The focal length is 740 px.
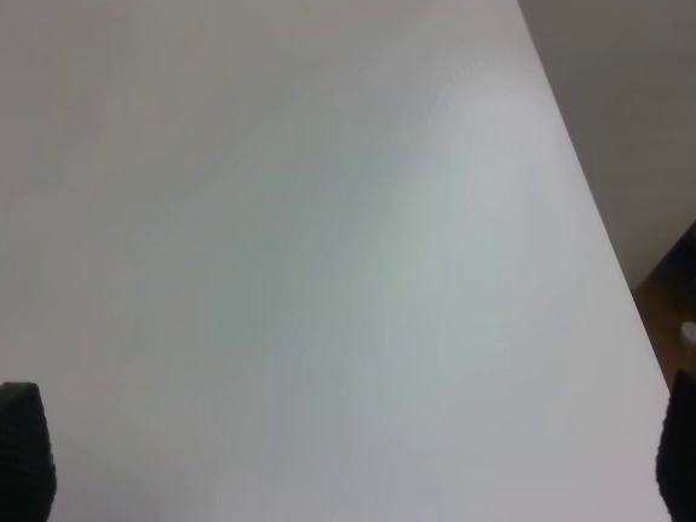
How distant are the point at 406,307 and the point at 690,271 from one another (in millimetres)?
964

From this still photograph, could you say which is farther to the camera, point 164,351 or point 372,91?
point 372,91

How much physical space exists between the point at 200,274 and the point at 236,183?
6.2 centimetres

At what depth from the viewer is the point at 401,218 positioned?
38.5 centimetres

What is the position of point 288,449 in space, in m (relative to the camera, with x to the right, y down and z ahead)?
(-0.024, 0.077, 0.301)

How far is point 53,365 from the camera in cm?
31.3

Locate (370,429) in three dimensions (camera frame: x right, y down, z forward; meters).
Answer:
(0.010, 0.071, 0.311)

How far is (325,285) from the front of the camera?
35.3 centimetres

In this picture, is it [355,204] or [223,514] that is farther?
[355,204]

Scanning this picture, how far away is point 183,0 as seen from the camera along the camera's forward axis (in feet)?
1.57

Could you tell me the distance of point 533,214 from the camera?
0.40 meters

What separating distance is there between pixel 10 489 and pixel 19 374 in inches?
8.71

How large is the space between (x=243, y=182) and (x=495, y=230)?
13.4cm

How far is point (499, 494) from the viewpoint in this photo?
29.9 centimetres

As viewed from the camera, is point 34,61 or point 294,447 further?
point 34,61

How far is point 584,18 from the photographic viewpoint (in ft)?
2.35

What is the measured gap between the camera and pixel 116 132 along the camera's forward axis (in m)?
0.40

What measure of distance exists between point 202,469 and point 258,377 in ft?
0.15

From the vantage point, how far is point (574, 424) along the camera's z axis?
32.2 cm

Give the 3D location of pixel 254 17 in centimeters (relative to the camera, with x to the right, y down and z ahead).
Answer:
(-6.0, -15.7, 47.6)

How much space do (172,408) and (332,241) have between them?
0.379ft

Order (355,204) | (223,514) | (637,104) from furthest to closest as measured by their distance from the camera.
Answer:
(637,104) → (355,204) → (223,514)

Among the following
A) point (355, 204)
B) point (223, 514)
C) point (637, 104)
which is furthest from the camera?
point (637, 104)
